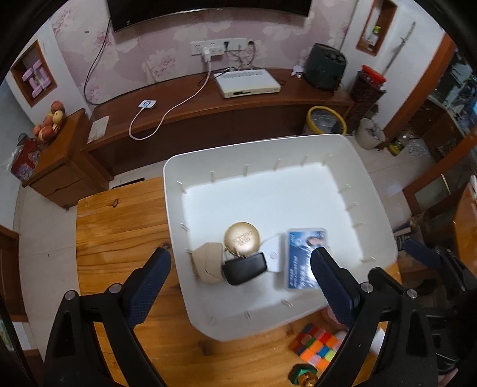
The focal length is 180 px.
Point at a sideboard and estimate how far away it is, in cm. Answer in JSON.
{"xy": [238, 104], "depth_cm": 78.5}
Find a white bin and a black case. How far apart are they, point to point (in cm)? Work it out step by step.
White bin: at (379, 208), depth ≈ 22.2 cm
Black case: at (245, 268), depth ≈ 21.8 cm
Difference across the image ≈ 22.0 cm
Depth difference = 22.2 - 21.8 = 0.4 cm
Total distance = √(difference across the image² + depth difference²) = √(22.0² + 0.4²) = 22.0 cm
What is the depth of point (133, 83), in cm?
78.6
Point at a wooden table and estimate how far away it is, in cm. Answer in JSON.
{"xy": [119, 226], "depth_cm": 26.1}
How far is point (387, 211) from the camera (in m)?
1.008
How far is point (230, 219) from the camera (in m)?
0.280
